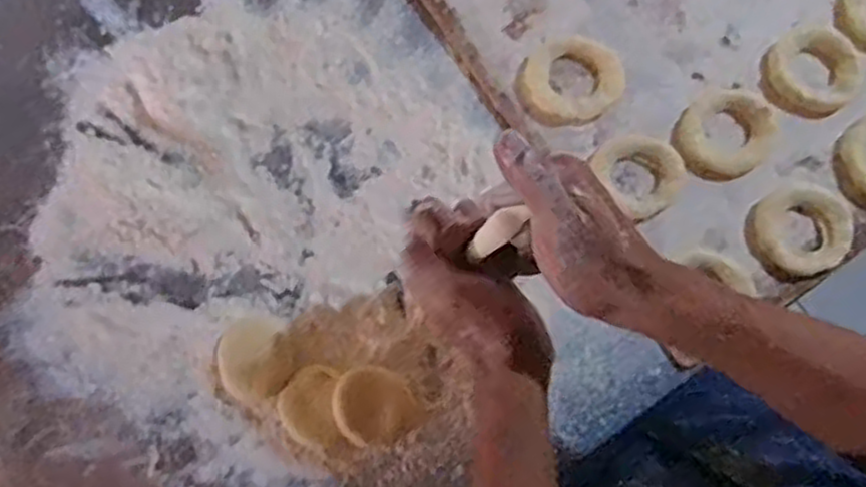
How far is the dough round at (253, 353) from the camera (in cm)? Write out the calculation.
Opposite edges: (269, 315), (238, 400)
True span: about 6.2 cm
Apparent span = sqrt((269 - 238)^2 + (400 - 315)^2) = 90 px
Focal length: about 770 px
Distance = focal length * true span / apparent span = 770 * 6.2 / 90 = 53.0 cm
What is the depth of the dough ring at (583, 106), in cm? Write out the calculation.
Opposite edges: (515, 82), (626, 82)
True span: about 7.9 cm
Apparent span = 626 - 515 = 111 px
Distance = focal length * true span / apparent span = 770 * 7.9 / 111 = 54.8 cm
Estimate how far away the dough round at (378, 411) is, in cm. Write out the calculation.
Opposite edges: (332, 408), (424, 408)
True span: about 6.2 cm
Apparent span = 424 - 332 = 92 px
Distance = focal length * true span / apparent span = 770 * 6.2 / 92 = 51.9 cm
